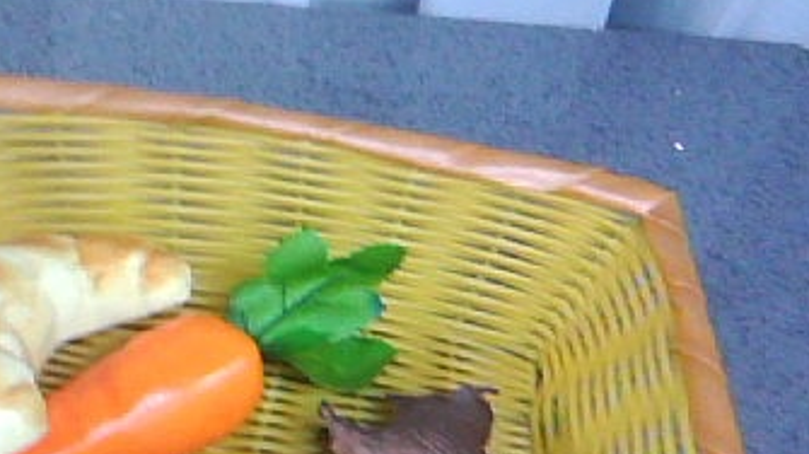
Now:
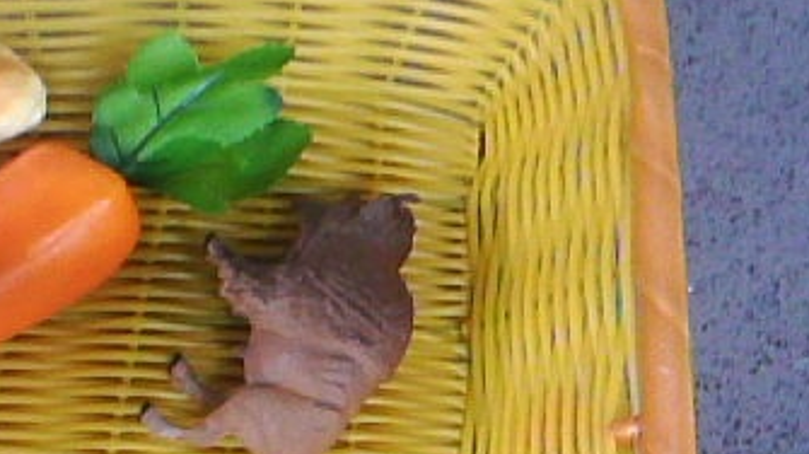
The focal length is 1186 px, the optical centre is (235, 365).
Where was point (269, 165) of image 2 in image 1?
[360, 371]
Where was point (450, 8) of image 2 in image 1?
[513, 262]
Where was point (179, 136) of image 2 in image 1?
[298, 326]
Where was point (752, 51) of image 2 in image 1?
[749, 343]
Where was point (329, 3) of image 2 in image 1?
[416, 250]
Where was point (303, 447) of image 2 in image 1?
out of view
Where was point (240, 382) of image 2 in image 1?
out of view
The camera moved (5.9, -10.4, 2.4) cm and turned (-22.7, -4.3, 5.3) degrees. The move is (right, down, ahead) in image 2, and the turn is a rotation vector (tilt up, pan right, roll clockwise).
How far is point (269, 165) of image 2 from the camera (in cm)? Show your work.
In image 1: (360, 371)
Lens distortion: small
Corrected for the turn = (360, 371) rotated by (22.7, 4.3, -5.3) degrees = (443, -144)
Disparity in y = -144 - 165 = -309 px
Pixels from centre = -144 - 365 = -509 px
Depth = (focal length * move down - pixels from centre * move ahead) / disparity = (1186 * (-10.4) - (-509) * 2.4) / (-309) = (-12334.4 - (-1221.6)) / (-309) = -11112.8 / (-309) = 36.0 cm
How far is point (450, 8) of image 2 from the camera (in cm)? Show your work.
In image 1: (513, 262)
Lens distortion: small
Corrected for the turn = (513, 262) rotated by (22.7, 4.3, -5.3) degrees = (617, -301)
Disparity in y = -301 - 8 = -309 px
Pixels from centre = -301 - 365 = -666 px
Depth = (focal length * move down - pixels from centre * move ahead) / disparity = (1186 * (-10.4) - (-666) * 2.4) / (-309) = (-12334.4 - (-1598.4)) / (-309) = -10736 / (-309) = 34.7 cm
